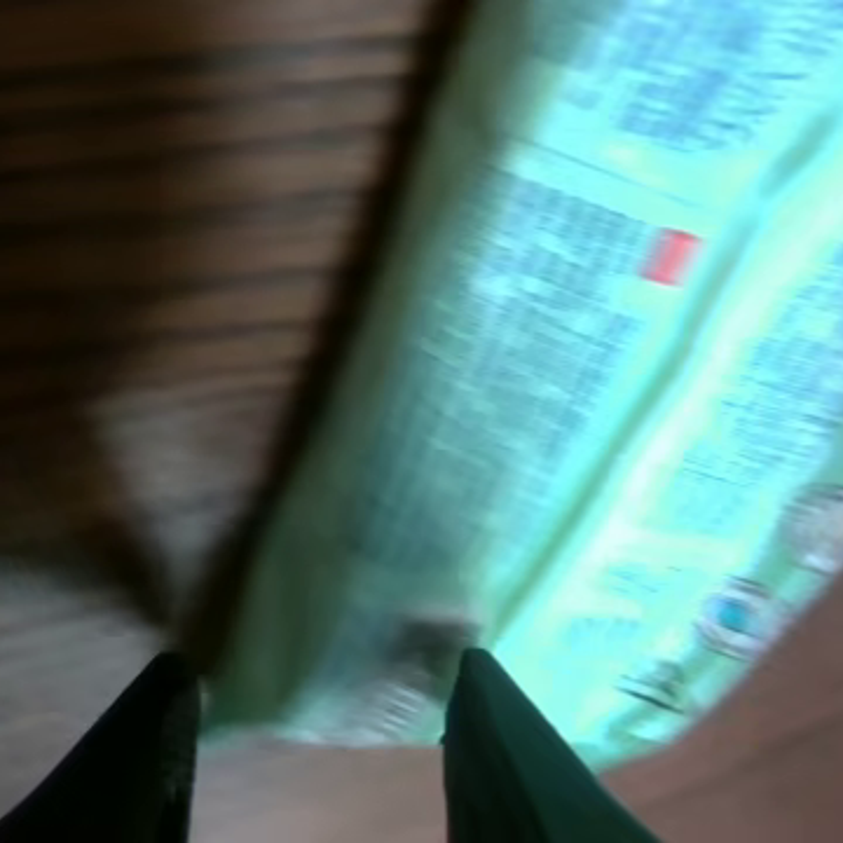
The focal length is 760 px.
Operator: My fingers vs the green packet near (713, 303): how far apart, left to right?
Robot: right 4.5 cm
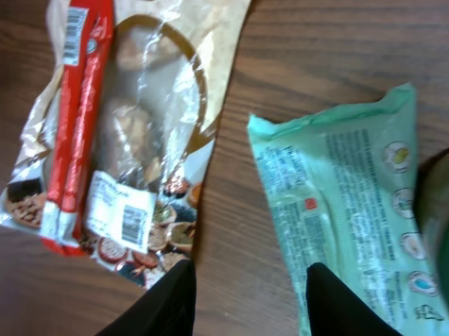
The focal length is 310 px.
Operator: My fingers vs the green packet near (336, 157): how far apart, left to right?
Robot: right 3.6 cm
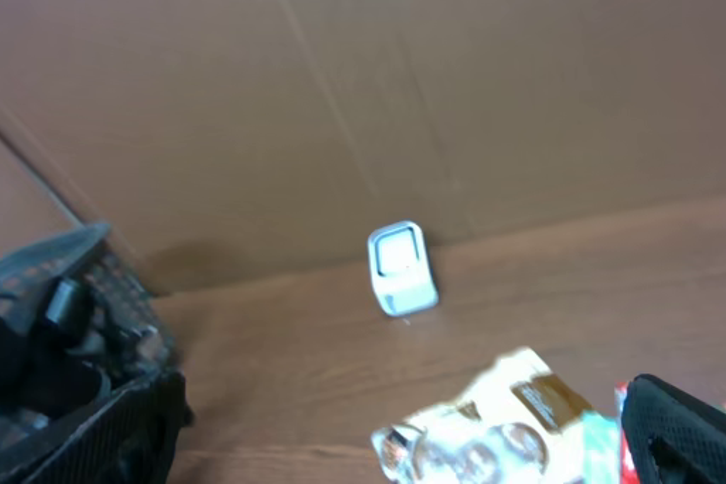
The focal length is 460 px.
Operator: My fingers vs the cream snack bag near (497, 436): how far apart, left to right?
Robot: right 9.5 cm
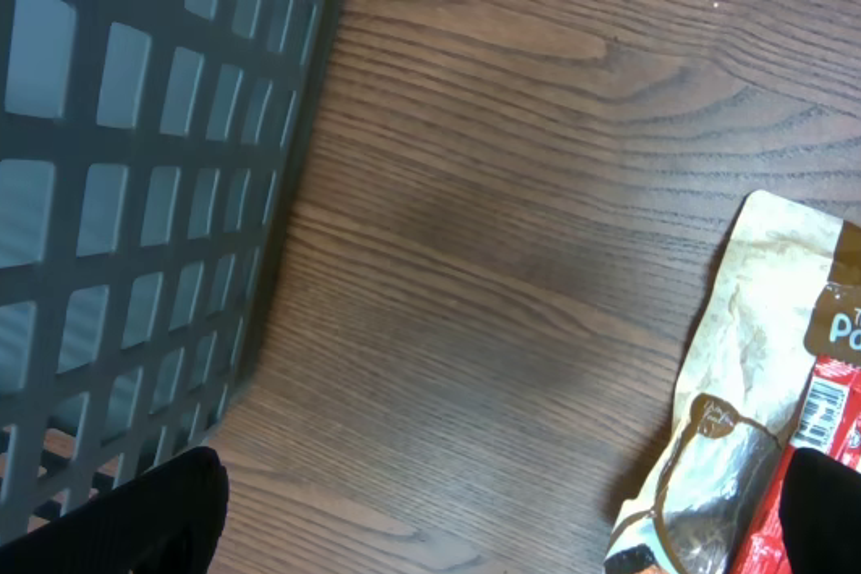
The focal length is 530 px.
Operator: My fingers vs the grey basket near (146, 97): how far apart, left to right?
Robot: left 9.3 cm
